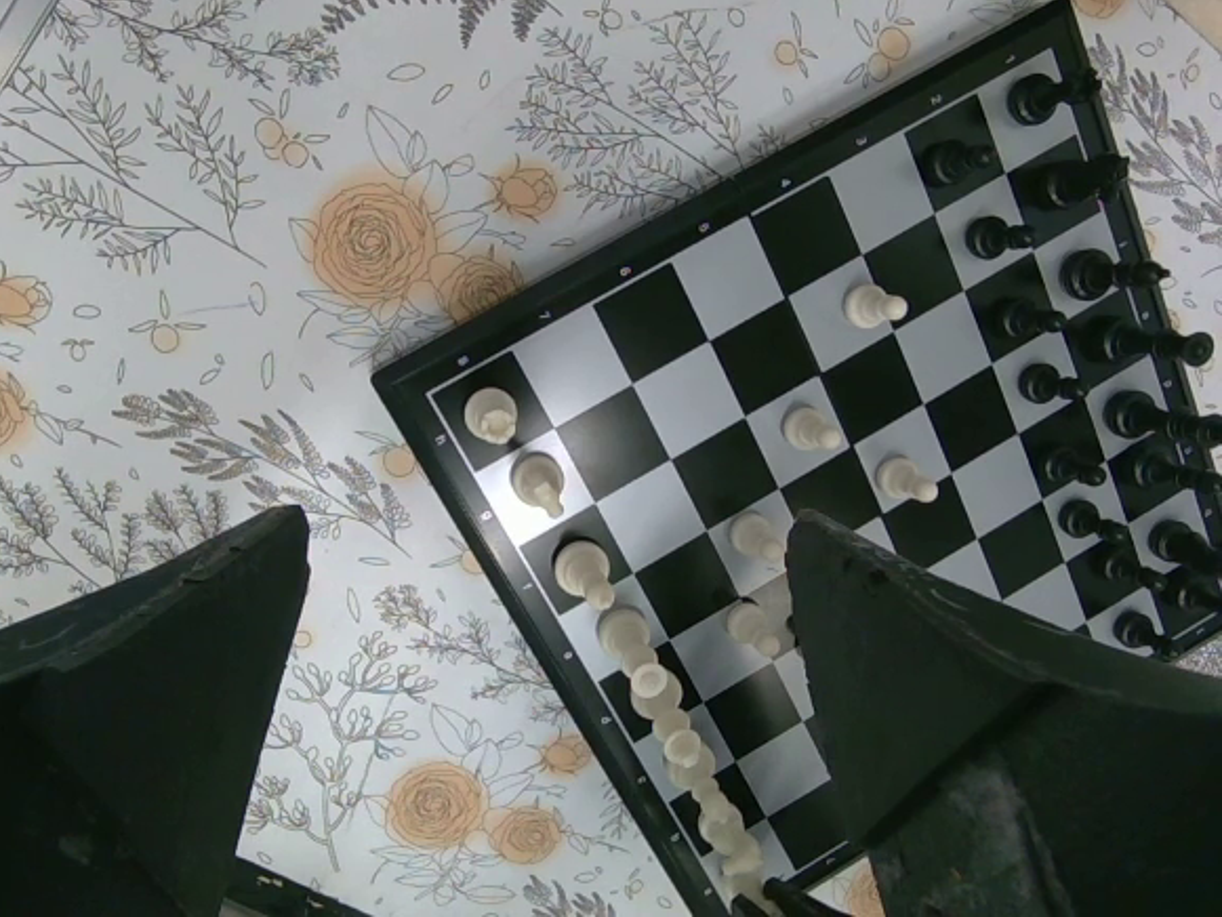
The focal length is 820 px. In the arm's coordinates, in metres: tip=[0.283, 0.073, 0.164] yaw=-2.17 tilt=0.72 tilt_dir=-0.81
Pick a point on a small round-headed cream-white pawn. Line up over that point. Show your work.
Small round-headed cream-white pawn: pixel (491, 411)
Going straight down, the gripper lands at: (474, 413)
Offset right in the image ≈ 0.005 m
Offset up in the image ≈ 0.002 m
Image right, in the arm's axes = (cos(yaw), sin(yaw)) = (cos(-2.17), sin(-2.17)) = (-0.564, -0.826)
Image up, in the arm's axes = (-sin(yaw), cos(yaw)) = (0.826, -0.564)
Move = offset right × image right + offset up × image up = 0.005 × (-0.564, -0.826) + 0.002 × (0.826, -0.564) = (-0.001, -0.005) m
Target = tip + move = (0.283, 0.073) + (-0.001, -0.005) = (0.282, 0.068) m
Length of the move = √((-0.001)² + (-0.005)²) = 0.005 m
Lined up to begin with (within 0.02 m)? 0.005 < 0.02, so yes
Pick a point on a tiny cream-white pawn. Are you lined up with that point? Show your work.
Tiny cream-white pawn: pixel (869, 306)
Going straight down, the gripper lands at: (474, 413)
Offset right in the image ≈ 0.139 m
Offset up in the image ≈ 0.037 m
Image right, in the arm's axes = (cos(yaw), sin(yaw)) = (cos(-2.17), sin(-2.17)) = (-0.564, -0.826)
Image up, in the arm's axes = (-sin(yaw), cos(yaw)) = (0.826, -0.564)
Move = offset right × image right + offset up × image up = 0.139 × (-0.564, -0.826) + 0.037 × (0.826, -0.564) = (-0.048, -0.136) m
Target = tip + move = (0.283, 0.073) + (-0.048, -0.136) = (0.235, -0.063) m
Length of the move = √((-0.048)² + (-0.136)²) = 0.144 m
Lined up (within 0.02 m)? 0.144 ≥ 0.02, so no
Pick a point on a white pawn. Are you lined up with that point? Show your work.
White pawn: pixel (901, 480)
Going straight down, the gripper lands at: (474, 413)
Offset right in the image ≈ 0.159 m
Offset up in the image ≈ -0.027 m
Image right, in the arm's axes = (cos(yaw), sin(yaw)) = (cos(-2.17), sin(-2.17)) = (-0.564, -0.826)
Image up, in the arm's axes = (-sin(yaw), cos(yaw)) = (0.826, -0.564)
Move = offset right × image right + offset up × image up = 0.159 × (-0.564, -0.826) + (-0.027) × (0.826, -0.564) = (-0.112, -0.116) m
Target = tip + move = (0.283, 0.073) + (-0.112, -0.116) = (0.171, -0.043) m
Length of the move = √((-0.112)² + (-0.116)²) = 0.161 m
Lined up (within 0.02 m)? 0.161 ≥ 0.02, so no
